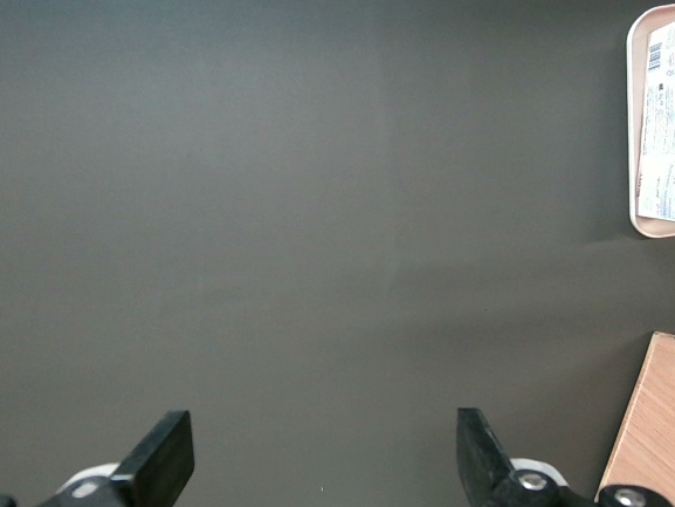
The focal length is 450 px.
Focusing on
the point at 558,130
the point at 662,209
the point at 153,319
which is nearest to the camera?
the point at 662,209

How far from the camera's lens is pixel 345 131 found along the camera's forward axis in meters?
0.540

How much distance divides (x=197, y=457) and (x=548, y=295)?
0.530 metres

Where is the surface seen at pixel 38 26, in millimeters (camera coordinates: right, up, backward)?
(-338, 256, -531)

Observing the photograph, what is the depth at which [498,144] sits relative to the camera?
1.749ft

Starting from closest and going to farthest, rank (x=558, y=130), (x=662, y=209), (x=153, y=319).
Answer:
(x=662, y=209) < (x=558, y=130) < (x=153, y=319)

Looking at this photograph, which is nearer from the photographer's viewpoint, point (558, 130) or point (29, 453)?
point (558, 130)

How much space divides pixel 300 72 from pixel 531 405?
521mm

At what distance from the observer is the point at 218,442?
62.6 cm

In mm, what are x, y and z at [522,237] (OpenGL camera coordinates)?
(228, 20, -552)

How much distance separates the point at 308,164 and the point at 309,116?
5.5 centimetres

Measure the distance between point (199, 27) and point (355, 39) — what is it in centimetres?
17.6

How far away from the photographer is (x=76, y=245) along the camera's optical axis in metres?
0.580

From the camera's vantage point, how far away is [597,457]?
0.610 meters

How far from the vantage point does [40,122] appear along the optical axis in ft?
1.815

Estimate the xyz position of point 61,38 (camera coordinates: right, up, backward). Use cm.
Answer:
(-31.3, 24.4, -53.2)

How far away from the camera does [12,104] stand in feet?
1.805

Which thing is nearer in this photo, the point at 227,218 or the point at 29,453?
the point at 227,218

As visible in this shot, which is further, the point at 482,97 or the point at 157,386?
the point at 157,386

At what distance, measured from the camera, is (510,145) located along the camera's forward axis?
0.533 metres

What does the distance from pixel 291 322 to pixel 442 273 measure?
0.203 meters

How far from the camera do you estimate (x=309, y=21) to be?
1.700 ft

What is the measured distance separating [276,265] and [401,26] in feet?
1.034
